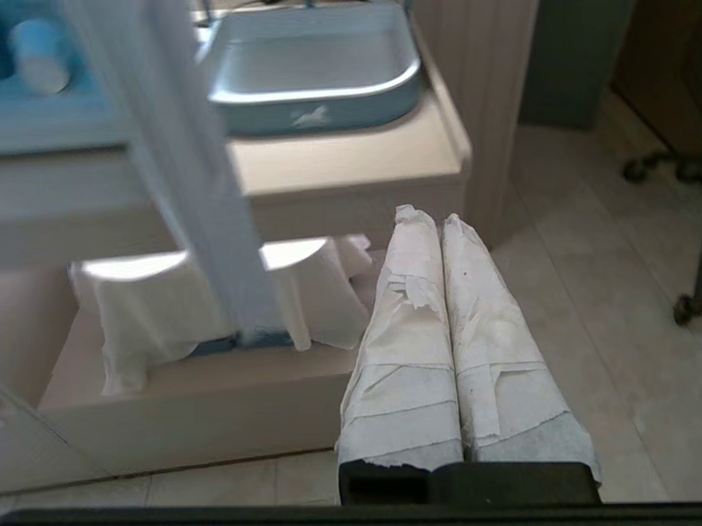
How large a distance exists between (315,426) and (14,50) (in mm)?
928

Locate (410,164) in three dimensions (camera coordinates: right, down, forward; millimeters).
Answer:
(83, -134, 640)

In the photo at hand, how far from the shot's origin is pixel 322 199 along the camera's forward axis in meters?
0.64

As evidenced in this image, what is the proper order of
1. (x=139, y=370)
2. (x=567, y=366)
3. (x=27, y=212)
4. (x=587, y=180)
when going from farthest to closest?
(x=587, y=180) → (x=567, y=366) → (x=139, y=370) → (x=27, y=212)

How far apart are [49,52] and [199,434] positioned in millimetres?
829

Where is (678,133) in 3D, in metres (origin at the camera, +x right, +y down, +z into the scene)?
(1.454, -0.577, 1.962)

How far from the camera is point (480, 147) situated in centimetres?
137.6

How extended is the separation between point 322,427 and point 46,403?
1.905 ft

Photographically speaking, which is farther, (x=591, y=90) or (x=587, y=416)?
(x=591, y=90)

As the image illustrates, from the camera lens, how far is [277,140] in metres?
0.70

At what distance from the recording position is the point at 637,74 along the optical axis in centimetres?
217.9

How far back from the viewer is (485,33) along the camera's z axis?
1.14 m

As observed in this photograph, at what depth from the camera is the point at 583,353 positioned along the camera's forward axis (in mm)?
1414

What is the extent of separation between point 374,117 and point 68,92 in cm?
44.1

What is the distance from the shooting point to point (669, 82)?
1.97m

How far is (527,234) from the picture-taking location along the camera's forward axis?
5.713 feet

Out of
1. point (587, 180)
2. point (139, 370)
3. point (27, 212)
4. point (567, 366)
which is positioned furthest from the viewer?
point (587, 180)

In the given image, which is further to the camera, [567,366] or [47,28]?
[567,366]

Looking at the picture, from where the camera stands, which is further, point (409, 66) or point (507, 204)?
point (507, 204)

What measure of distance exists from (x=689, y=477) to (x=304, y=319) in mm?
1103

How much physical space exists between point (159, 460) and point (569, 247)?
4.815 ft

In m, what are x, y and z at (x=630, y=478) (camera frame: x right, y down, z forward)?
(0.738, 0.570, 1.175)

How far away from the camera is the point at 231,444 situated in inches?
47.51
